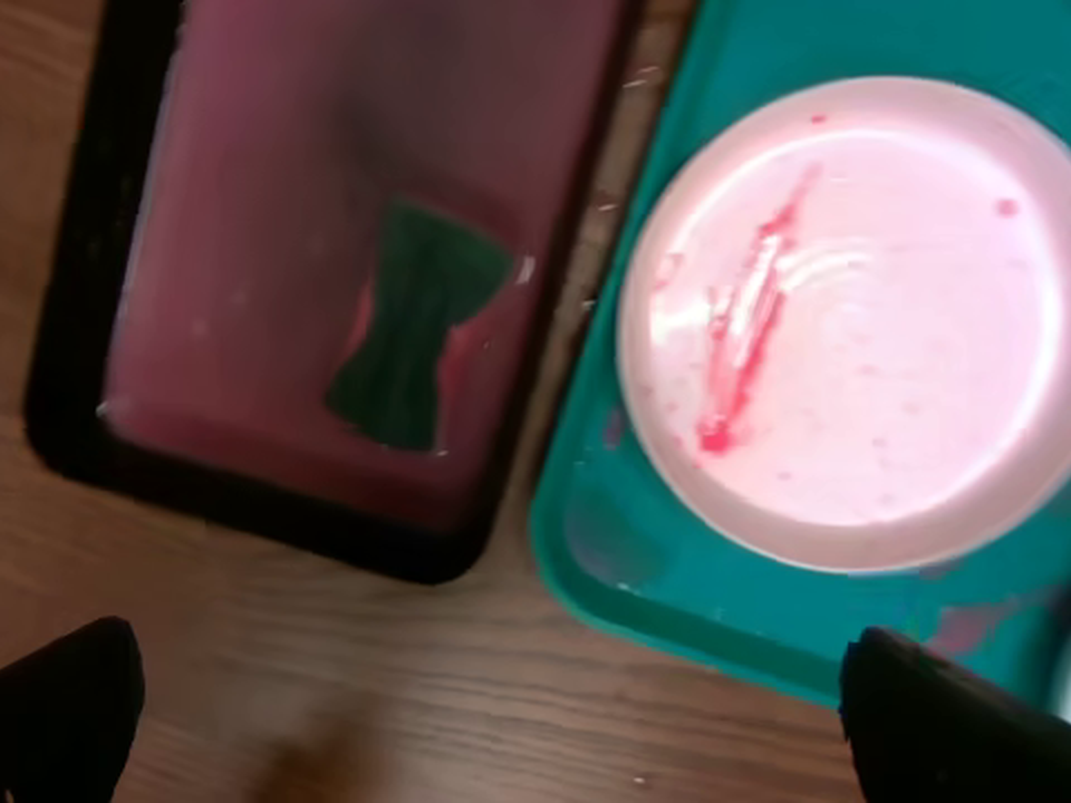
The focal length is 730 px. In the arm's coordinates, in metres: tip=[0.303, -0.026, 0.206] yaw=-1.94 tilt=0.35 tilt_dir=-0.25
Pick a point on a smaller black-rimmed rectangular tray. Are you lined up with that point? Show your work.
Smaller black-rimmed rectangular tray: pixel (70, 335)
Spot straight below the gripper: (512, 433)
Error right in the image: about -0.175 m
Error up in the image: about 0.039 m
Image right, in the arm's axes = (cos(yaw), sin(yaw)) = (cos(-1.94), sin(-1.94)) = (-0.361, -0.933)
Image up, in the arm's axes = (-sin(yaw), cos(yaw)) = (0.933, -0.361)
Move = error right * image right + error up * image up = -0.175 * (-0.361, -0.933) + 0.039 * (0.933, -0.361) = (0.100, 0.149) m
Target = tip + move = (0.303, -0.026) + (0.100, 0.149) = (0.403, 0.123) m
Length of the move = sqrt(0.100^2 + 0.149^2) = 0.179 m
Lined up (within 0.02 m)? 0.179 >= 0.02, so no
